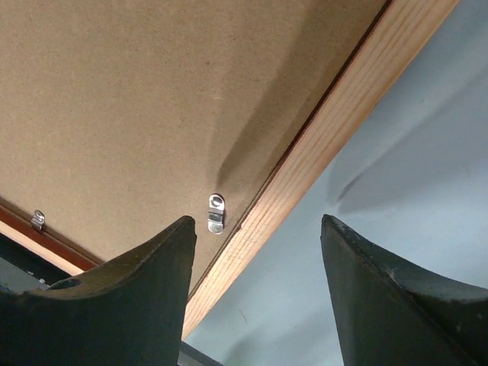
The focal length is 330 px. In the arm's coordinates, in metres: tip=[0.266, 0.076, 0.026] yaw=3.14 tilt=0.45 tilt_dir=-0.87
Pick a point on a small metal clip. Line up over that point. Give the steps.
Small metal clip: pixel (216, 201)
Spot straight below the gripper: (257, 222)
Gap right in the picture ≈ -0.023 m
Gap up in the picture ≈ 0.002 m
Picture right, in the arm's axes = (cos(yaw), sin(yaw)) = (cos(3.14), sin(3.14)) = (-1.000, 0.002)
Picture up, in the arm's axes = (-sin(yaw), cos(yaw)) = (-0.002, -1.000)
Move = gap right × picture right + gap up × picture up = -0.023 × (-1.000, 0.002) + 0.002 × (-0.002, -1.000) = (0.023, -0.002) m
Target = tip + move = (0.266, 0.076) + (0.023, -0.002) = (0.289, 0.074) m
Length of the move = √(0.023² + (-0.002)²) = 0.023 m
Already lined up (within 0.02 m)? 0.023 ≥ 0.02, so no
